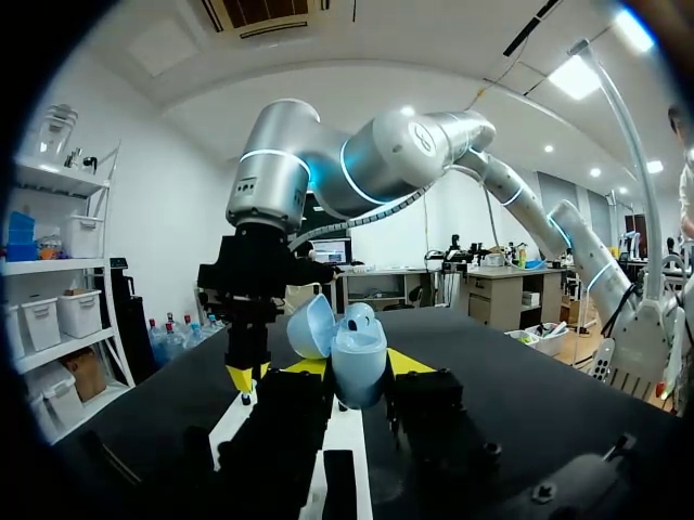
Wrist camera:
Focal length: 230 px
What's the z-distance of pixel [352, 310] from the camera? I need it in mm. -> 111mm
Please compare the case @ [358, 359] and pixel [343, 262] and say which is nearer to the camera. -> the case @ [358, 359]
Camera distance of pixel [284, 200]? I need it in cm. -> 23cm
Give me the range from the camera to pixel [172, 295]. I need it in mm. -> 1734mm
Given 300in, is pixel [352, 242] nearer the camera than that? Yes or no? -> yes
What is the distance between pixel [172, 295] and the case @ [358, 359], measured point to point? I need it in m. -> 2.50m
